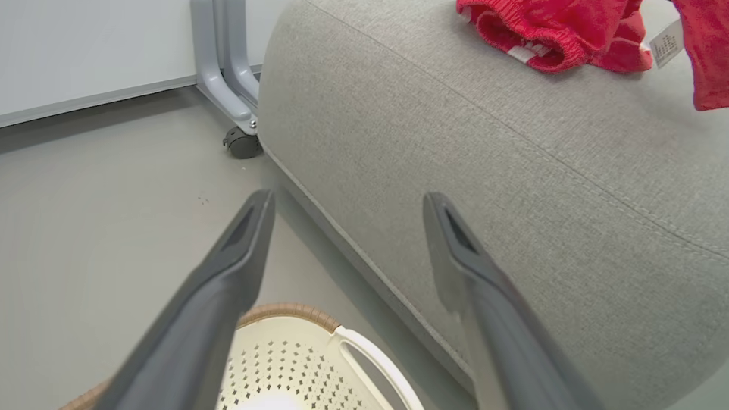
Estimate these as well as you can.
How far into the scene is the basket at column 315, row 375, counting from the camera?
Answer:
About 38.2 centimeters
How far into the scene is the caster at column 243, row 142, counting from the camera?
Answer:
About 65.9 centimeters
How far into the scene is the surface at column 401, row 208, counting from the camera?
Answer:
About 35.7 centimeters
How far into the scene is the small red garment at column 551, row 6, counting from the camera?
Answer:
About 30.2 centimeters
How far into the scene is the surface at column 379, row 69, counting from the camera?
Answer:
About 35.1 centimeters
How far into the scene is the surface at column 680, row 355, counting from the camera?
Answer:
About 26.0 centimeters
